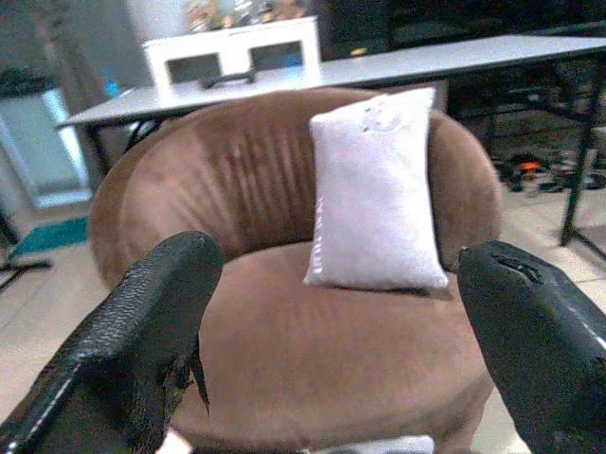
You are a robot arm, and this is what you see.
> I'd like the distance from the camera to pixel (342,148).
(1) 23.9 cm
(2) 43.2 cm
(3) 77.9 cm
3
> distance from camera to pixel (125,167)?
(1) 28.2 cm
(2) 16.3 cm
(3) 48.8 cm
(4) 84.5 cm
4
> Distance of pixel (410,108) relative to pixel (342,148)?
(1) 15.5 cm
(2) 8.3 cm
1
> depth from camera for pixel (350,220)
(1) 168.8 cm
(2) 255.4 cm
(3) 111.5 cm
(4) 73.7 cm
4
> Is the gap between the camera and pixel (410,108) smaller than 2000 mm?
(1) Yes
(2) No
1
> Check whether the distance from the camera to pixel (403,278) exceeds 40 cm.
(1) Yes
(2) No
1
